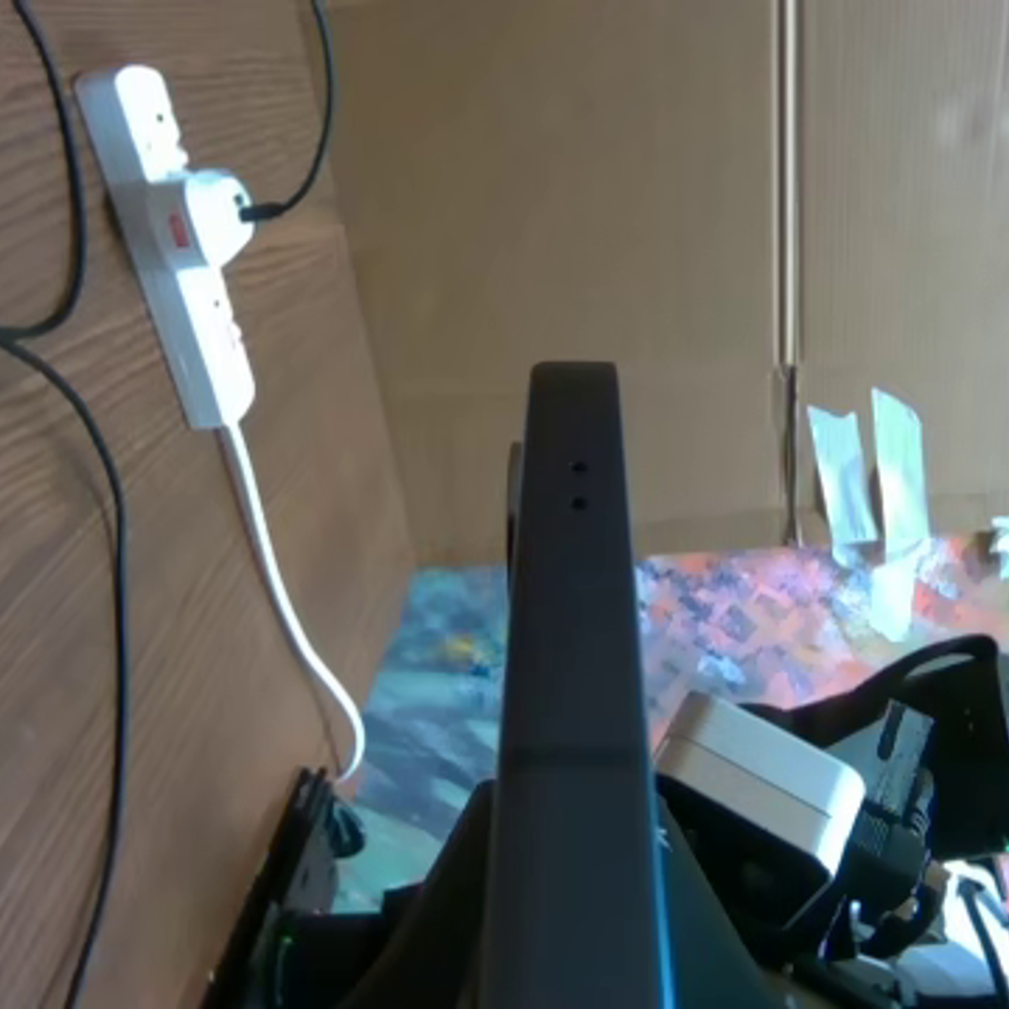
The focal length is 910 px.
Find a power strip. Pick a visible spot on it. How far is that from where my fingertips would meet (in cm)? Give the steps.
Where the fingertips would meet: at (572, 829), depth ≈ 9.5 cm
Power strip: at (177, 206), depth ≈ 49.0 cm
Forward = object depth - fingertip depth = 49.0 - 9.5 = 39.5 cm
Right of the fingertips ≈ -21.8 cm
Down from the fingertips ≈ -19.6 cm
Straight-line distance = sqrt(forward^2 + right^2 + down^2) = sqrt(39.5^2 + (-21.8)^2 + (-19.6)^2) = 49.2 cm
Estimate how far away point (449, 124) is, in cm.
85.1
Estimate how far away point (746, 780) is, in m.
0.189
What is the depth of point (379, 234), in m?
0.894
